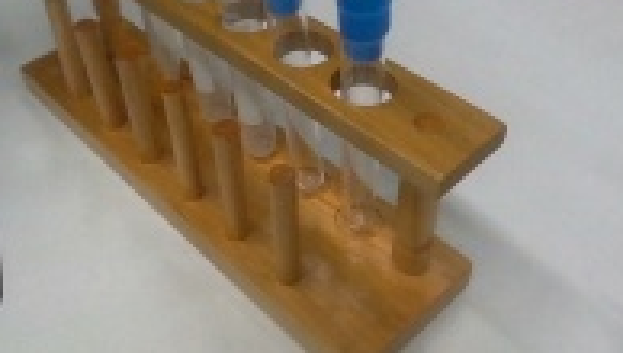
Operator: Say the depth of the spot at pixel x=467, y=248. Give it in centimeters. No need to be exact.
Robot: 30 centimeters.
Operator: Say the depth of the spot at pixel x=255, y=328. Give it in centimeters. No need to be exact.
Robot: 27 centimeters.
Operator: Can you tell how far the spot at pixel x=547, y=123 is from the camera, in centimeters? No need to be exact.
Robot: 35 centimeters.
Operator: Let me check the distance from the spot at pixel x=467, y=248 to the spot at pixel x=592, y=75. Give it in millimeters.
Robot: 143 millimeters.
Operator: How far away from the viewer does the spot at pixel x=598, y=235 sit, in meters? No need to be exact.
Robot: 0.30 meters.
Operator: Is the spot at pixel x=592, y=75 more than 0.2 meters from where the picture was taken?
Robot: Yes.
